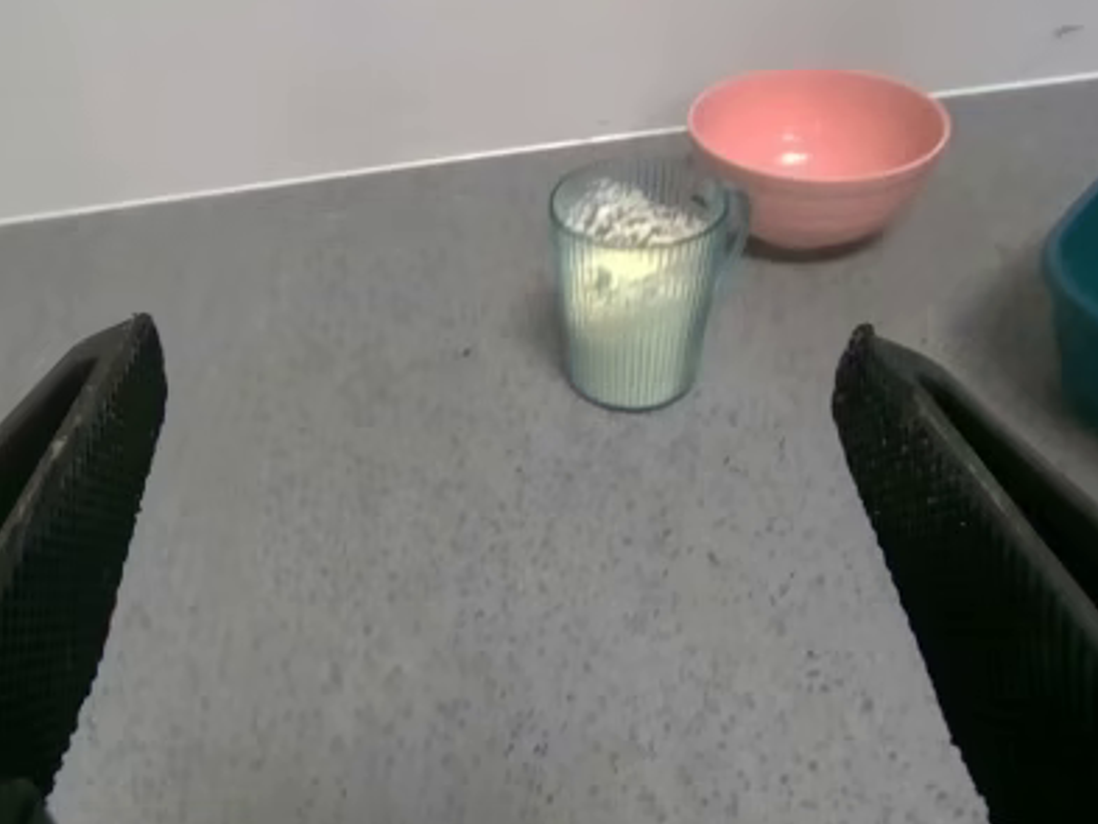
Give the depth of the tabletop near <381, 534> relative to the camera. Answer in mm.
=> 436 millimetres from the camera.
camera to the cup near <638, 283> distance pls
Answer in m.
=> Approximately 0.414 metres.
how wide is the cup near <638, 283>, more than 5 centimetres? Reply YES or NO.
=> YES.
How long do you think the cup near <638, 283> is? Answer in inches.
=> I'd guess 5.1 inches.
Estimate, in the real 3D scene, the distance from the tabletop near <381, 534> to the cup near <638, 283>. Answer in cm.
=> About 16.9 centimetres apart.
